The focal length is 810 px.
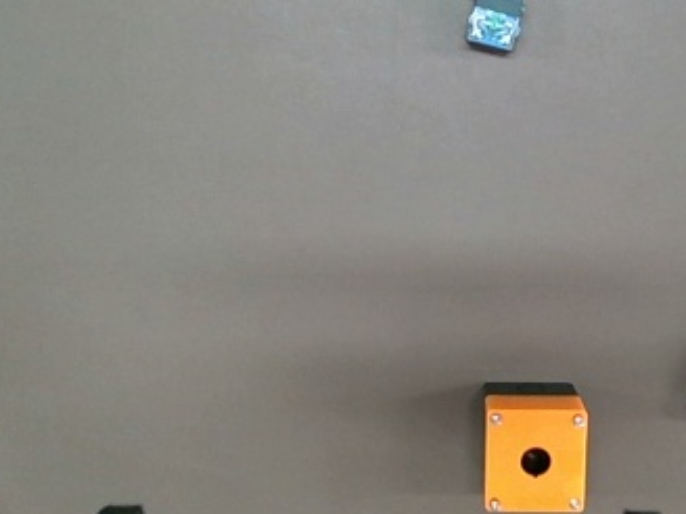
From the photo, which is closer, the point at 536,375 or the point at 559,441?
the point at 559,441

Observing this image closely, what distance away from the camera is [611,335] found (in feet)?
2.011

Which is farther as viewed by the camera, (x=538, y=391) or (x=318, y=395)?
(x=318, y=395)

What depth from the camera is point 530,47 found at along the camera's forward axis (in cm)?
58.3

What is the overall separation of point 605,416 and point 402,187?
0.797 feet

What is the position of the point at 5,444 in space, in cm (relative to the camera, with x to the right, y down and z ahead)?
(-27.0, 15.1, 69.4)

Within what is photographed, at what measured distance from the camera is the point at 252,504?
0.677 metres

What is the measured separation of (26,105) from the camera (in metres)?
0.641

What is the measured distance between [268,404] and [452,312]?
0.540ft

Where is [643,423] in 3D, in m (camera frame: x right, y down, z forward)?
(0.239, 0.133, 0.622)

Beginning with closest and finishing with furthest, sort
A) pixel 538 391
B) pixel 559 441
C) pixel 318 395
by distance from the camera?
pixel 559 441
pixel 538 391
pixel 318 395

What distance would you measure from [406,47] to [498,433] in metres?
0.291

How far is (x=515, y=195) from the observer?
1.981ft

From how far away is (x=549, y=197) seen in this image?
0.601 meters

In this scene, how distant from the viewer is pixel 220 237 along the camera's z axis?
2.098ft

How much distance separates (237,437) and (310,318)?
0.116 metres

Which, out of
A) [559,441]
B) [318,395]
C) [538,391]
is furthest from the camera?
[318,395]

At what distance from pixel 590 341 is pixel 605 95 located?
7.49 inches

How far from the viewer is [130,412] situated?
26.59 inches

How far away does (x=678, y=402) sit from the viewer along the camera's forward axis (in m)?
0.616

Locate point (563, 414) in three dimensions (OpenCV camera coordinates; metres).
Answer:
(0.158, 0.113, 0.567)

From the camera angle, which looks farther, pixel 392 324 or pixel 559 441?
pixel 392 324

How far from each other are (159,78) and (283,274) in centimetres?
17.4
